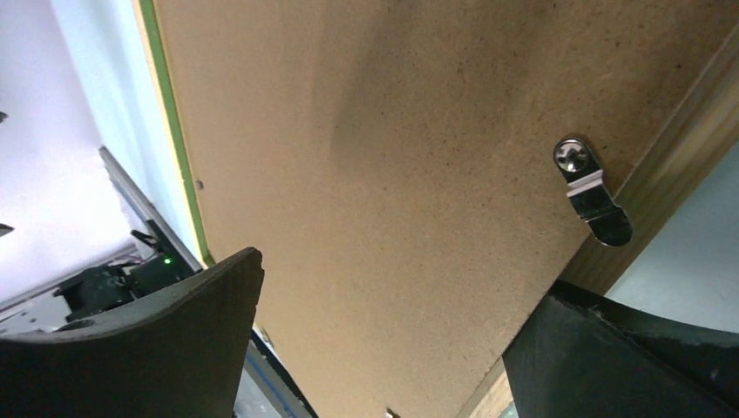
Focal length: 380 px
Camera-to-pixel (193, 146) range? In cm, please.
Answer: about 33.1 cm
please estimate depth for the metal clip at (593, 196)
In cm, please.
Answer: about 8.7 cm
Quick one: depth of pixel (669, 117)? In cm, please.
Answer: about 7.6 cm
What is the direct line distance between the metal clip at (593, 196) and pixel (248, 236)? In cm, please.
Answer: about 27.3 cm
